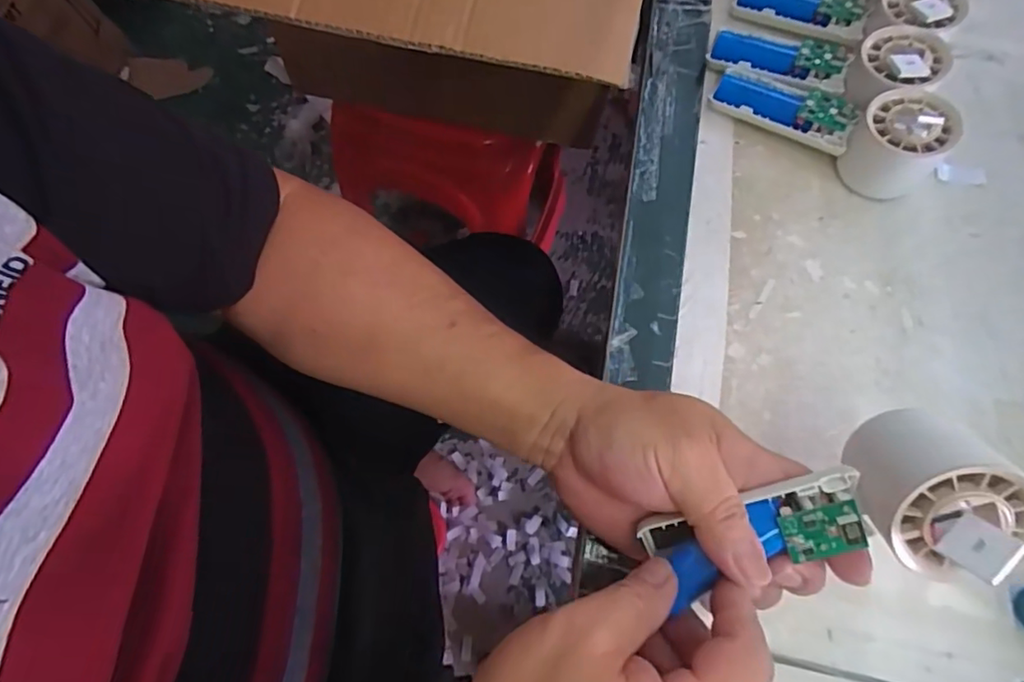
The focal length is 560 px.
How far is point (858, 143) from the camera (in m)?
0.37
